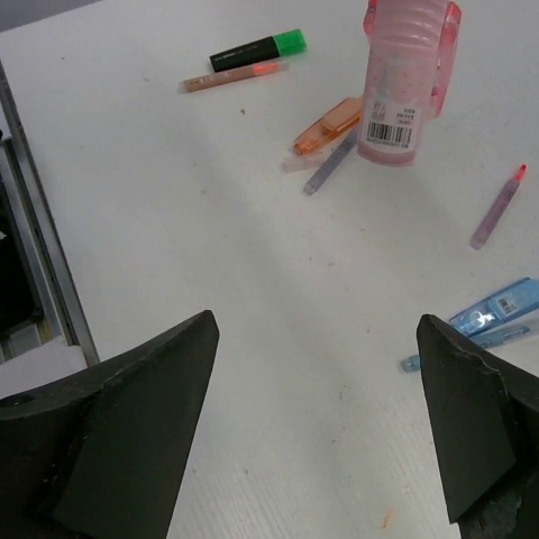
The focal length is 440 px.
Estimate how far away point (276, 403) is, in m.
0.336
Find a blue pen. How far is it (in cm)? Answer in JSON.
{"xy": [530, 328], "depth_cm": 35.4}
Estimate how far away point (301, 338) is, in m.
0.357
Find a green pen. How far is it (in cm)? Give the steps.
Location: (288, 44)
Opposite edges: (212, 62), (304, 39)
Apparent size = sqrt((304 - 212)**2 + (62 - 39)**2) = 95 px
Real size ~ 10.4 cm
Depth = focal length * real size / apparent size = 440 * 10.4 / 95 = 48.2 cm
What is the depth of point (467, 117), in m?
0.452
